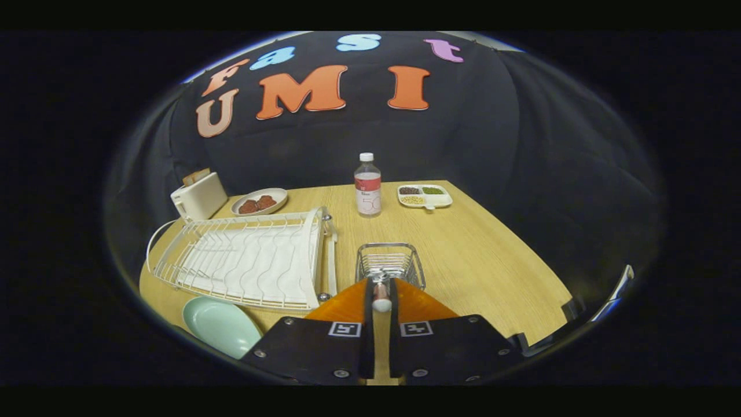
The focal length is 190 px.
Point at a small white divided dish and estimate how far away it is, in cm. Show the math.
Pixel: (424, 196)
Edge pixels: (397, 196), (451, 196)
Span in the image = 451 − 397 = 54 px
Actual span ≈ 16.2 cm
Distance = focal length × actual span ÷ span in the image = 190 × 16.2 ÷ 54 = 57.0 cm
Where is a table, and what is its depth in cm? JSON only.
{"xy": [481, 255], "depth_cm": 34.3}
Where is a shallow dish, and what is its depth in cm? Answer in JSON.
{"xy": [259, 202], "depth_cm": 52.8}
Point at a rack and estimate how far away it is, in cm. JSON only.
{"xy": [249, 260], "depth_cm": 32.0}
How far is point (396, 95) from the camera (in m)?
0.550
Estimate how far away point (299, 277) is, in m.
0.296
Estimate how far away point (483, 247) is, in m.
0.364
